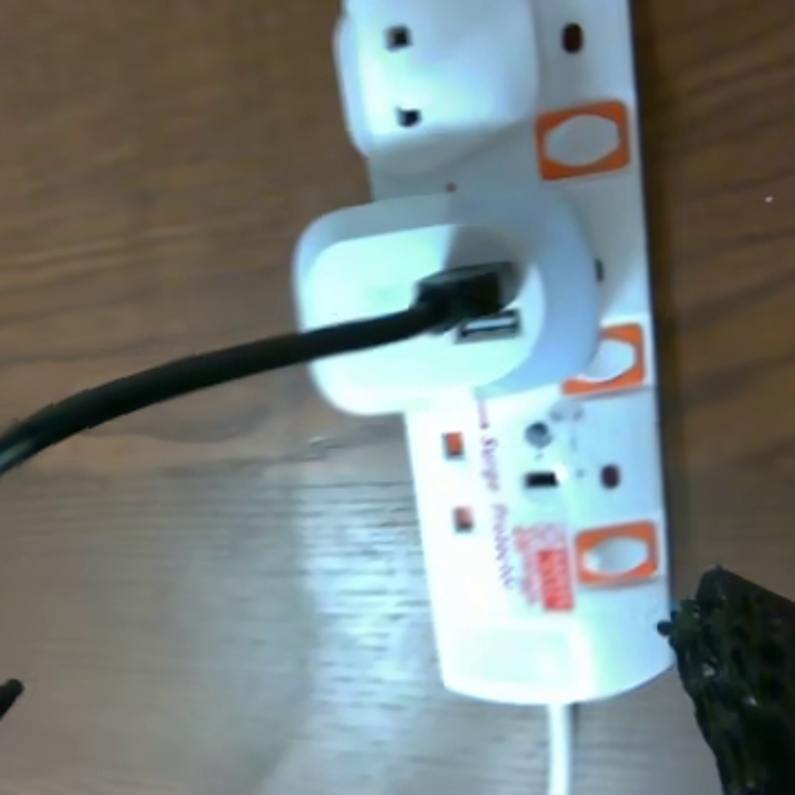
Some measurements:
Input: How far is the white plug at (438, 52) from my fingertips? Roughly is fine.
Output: ~0.14m
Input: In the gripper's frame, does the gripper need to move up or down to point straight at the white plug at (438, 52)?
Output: up
